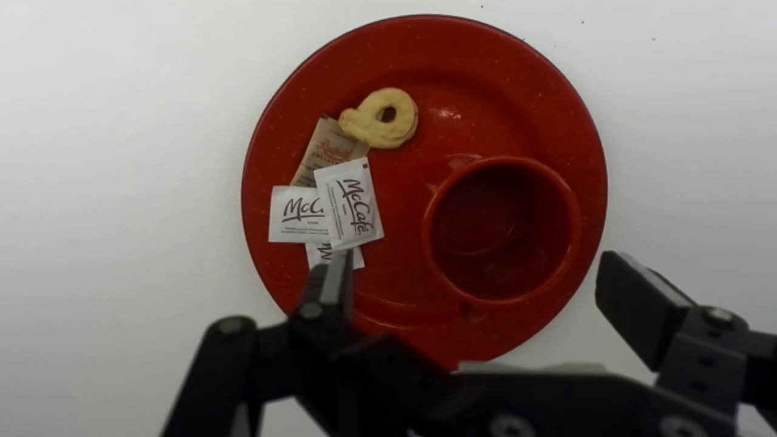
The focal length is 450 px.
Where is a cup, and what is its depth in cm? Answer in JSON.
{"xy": [502, 222], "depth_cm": 33.2}
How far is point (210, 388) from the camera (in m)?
0.09
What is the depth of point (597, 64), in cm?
31.7
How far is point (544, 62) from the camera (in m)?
0.29
